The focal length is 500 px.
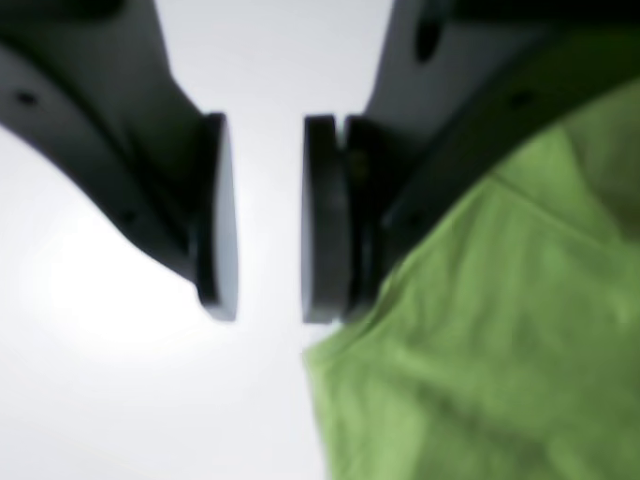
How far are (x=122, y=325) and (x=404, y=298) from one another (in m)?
0.151

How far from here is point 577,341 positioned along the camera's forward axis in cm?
19.4

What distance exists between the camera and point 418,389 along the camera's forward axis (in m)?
0.214

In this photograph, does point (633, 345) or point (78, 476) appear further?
point (78, 476)

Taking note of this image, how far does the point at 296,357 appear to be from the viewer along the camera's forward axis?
9.07 inches

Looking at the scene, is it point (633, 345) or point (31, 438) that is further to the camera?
point (31, 438)

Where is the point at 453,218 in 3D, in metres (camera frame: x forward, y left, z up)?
(0.203, -0.052, 0.008)

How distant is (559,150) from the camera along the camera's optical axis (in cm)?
19.1

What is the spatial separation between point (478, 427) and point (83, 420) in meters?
0.208

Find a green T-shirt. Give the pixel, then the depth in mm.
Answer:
(590, 389), 194 mm

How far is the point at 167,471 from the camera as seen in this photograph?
0.257m

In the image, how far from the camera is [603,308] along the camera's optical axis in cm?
19.1

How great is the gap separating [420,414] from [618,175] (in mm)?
117

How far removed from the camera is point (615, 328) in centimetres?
19.0

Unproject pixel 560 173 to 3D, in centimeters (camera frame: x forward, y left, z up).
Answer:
(19.2, -8.6, 2.4)

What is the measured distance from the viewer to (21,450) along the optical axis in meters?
0.289

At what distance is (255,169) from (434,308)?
100 millimetres
